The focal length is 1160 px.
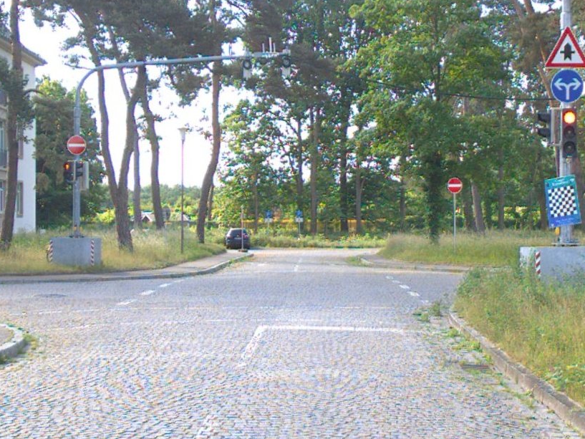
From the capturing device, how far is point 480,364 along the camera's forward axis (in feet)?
46.0

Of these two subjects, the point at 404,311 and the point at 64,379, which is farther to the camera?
the point at 404,311

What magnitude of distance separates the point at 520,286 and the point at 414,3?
114 ft

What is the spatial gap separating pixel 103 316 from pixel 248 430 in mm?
12347

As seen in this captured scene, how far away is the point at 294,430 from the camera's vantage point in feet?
28.6

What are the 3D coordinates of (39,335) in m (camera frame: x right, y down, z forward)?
(-3.98, 1.73, 18.32)

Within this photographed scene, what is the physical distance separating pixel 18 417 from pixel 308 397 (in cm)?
253

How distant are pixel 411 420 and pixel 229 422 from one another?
147 cm

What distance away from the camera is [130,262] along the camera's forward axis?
40.8 metres

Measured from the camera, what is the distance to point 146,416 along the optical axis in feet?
30.6

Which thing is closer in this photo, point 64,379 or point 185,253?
point 64,379

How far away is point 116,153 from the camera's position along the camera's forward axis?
127ft

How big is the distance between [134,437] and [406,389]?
3.52 m

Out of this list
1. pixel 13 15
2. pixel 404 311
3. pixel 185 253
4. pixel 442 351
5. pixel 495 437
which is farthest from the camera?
pixel 185 253

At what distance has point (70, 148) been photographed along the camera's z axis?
1509 inches

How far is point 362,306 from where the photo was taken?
2207 centimetres

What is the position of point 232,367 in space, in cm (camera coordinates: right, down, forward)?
(-64, 151, 1242)

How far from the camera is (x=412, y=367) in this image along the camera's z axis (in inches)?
511

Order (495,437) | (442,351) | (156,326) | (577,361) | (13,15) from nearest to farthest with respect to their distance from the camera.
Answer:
(495,437)
(577,361)
(442,351)
(156,326)
(13,15)

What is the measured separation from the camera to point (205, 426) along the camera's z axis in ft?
29.5

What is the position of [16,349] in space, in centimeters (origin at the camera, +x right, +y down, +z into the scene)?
(-356, 161, 1506)

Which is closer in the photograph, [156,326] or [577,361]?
[577,361]

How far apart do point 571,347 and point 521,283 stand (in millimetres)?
5075
